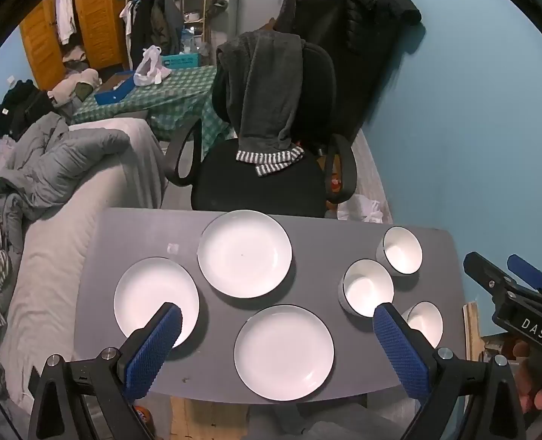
Pixel (382, 216) has a depth from the camera of 88 cm.
Straight-line distance, pixel (385, 134) to pixel (231, 360): 101 cm.
The camera sees pixel (165, 346) at a depth of 9 cm.
In the comparison between pixel (385, 134) and pixel (206, 379), the closer to the camera is pixel (206, 379).
The estimated depth of pixel (183, 397) from the camera is 29 cm.
The vector from pixel (206, 379) to pixel (327, 367) has a length of 21 cm.
The depth of pixel (231, 360) is 34 cm.
